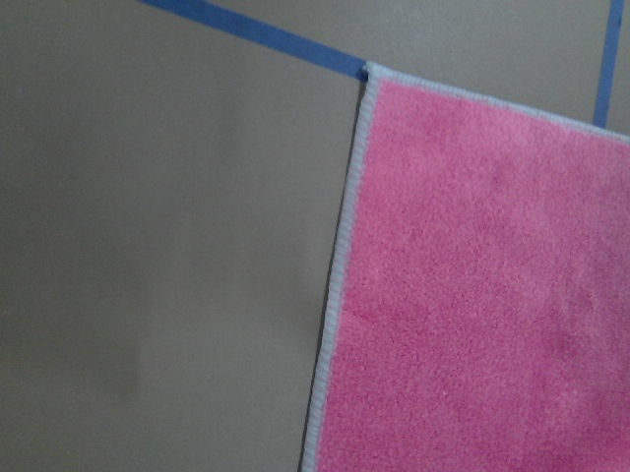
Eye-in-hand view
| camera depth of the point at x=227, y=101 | 19.2 centimetres |
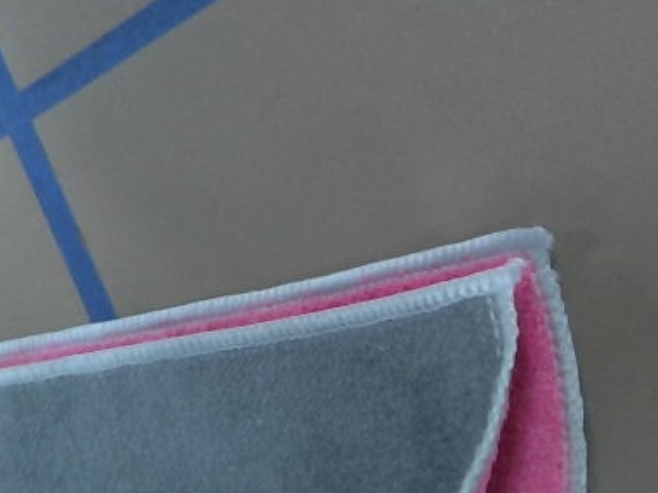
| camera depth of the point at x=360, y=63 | 21.5 centimetres |
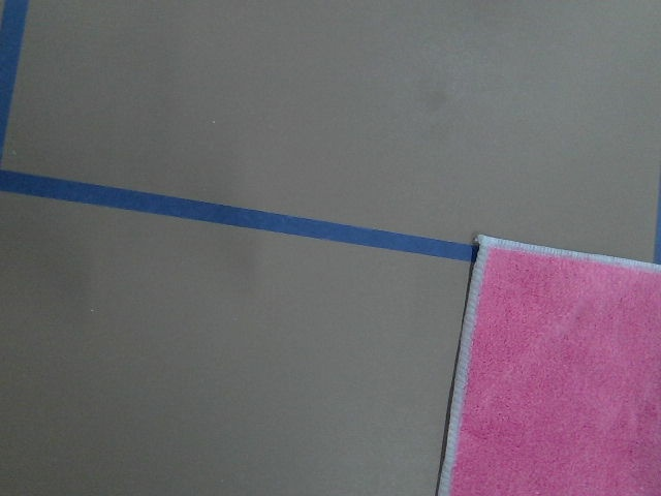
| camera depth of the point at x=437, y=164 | 28.4 centimetres |
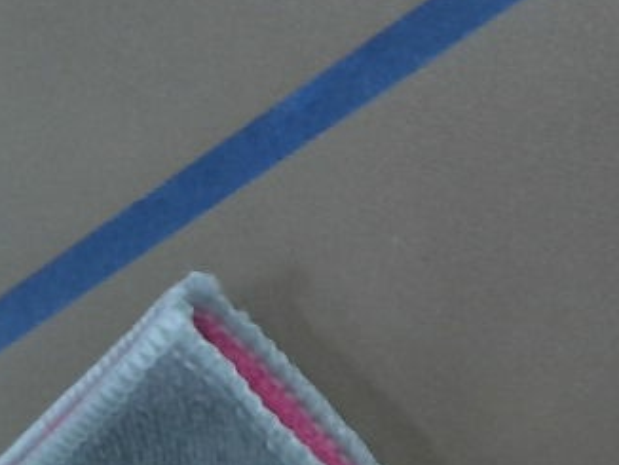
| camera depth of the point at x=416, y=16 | 16.6 centimetres |
